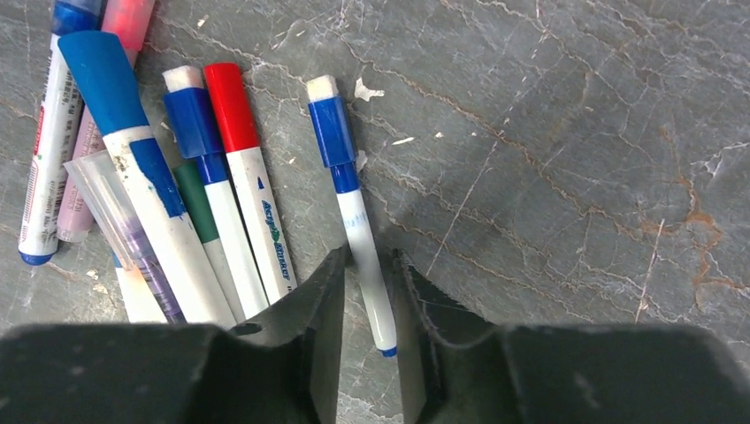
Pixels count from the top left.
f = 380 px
The red cap seen at column 222, row 74 width? I need it in m. -> 0.012 metres
Estimate depth: the green cap seen at column 191, row 189. I need it in m. -> 0.142 metres
Quick check: how far is the green cap seen at column 191, row 189 from the white pen barrel seen at column 376, row 299? I need it in m. -> 0.082 metres
real length of the red cap seen at column 222, row 74? I need it in m. -> 0.030 metres
What depth would a depth sensor at the camera report for the pink cap seen at column 136, row 18? I need it in m. -> 0.131 metres
